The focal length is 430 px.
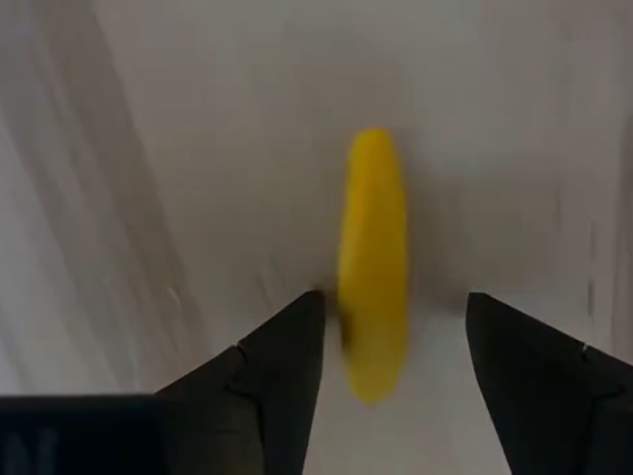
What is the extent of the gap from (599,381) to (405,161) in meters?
0.06

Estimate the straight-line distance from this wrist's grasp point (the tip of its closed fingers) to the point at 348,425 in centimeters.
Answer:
3.7

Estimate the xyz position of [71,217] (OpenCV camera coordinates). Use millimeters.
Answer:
(-57, -5, 106)

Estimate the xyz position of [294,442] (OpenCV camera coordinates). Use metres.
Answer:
(-0.004, 0.037, 0.078)

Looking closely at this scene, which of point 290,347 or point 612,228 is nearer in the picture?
point 290,347

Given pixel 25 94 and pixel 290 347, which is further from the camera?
pixel 25 94

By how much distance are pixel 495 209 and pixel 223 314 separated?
7.3 cm

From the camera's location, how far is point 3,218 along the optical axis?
10.7 cm

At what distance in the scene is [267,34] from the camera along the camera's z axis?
0.09m

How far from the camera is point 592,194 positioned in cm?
9.7

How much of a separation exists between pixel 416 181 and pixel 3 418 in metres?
0.08

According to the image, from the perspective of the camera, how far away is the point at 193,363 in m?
0.12

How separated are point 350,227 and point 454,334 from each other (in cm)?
4.2

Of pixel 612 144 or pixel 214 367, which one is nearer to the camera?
pixel 214 367

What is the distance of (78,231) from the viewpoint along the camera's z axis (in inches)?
4.20

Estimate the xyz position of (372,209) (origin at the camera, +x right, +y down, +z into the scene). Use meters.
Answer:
(0.012, -0.006, 0.093)

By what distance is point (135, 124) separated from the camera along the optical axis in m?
0.10

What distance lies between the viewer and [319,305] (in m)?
0.10

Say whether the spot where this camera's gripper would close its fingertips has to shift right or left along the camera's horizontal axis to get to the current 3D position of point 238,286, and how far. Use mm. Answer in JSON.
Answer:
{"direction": "left", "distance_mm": 40}

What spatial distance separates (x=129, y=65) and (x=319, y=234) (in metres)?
0.06

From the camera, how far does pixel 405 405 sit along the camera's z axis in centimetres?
11.7

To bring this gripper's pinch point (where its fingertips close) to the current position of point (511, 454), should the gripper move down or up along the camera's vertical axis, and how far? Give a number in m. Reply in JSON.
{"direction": "down", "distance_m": 0.023}

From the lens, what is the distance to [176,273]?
0.356 feet

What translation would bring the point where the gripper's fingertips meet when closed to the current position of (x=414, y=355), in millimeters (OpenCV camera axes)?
(6, 11, 4)
